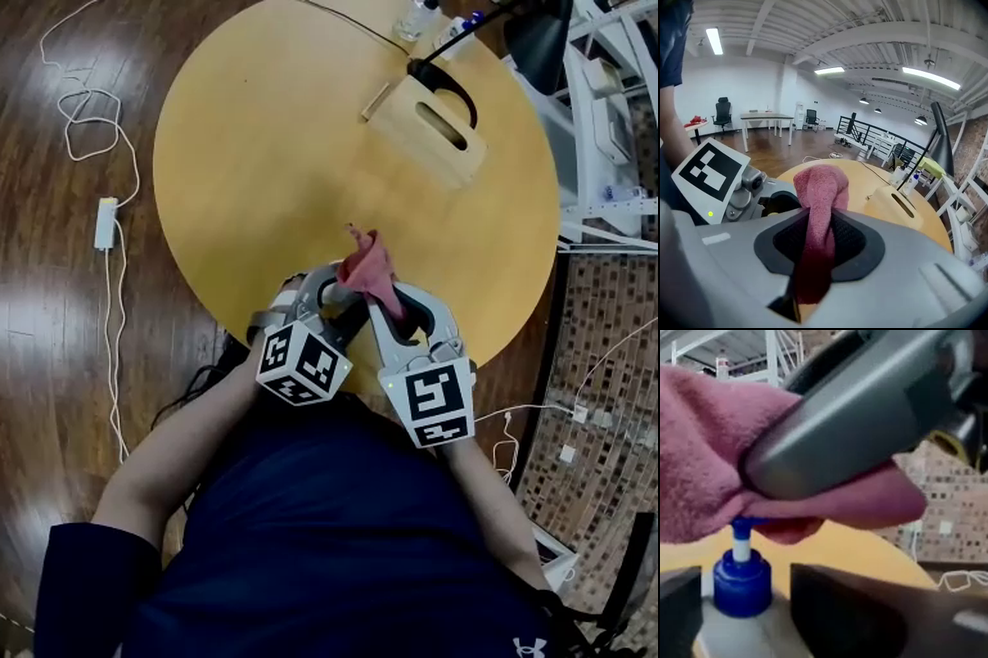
- Work out how far the spot at pixel 750,334 is from the camera's viewpoint. In centimetres, please. Round it. Reply in plain English.
- The distance between the lens and the spot at pixel 750,334 is 107 cm.
- Is the spot at pixel 805,451 nearer the camera than the spot at pixel 764,371 is? Reply YES or NO.
- YES
- From where this photo was taken, how far away is the spot at pixel 893,560? In centimetres, please. Round it. Reply in plain English.
- The image puts the spot at pixel 893,560 at a depth of 43 cm.
- Identify the one closer to the camera: the spot at pixel 790,560 or the spot at pixel 813,346. Reply in plain English.
- Out of the spot at pixel 790,560 and the spot at pixel 813,346, closest to the camera is the spot at pixel 790,560.
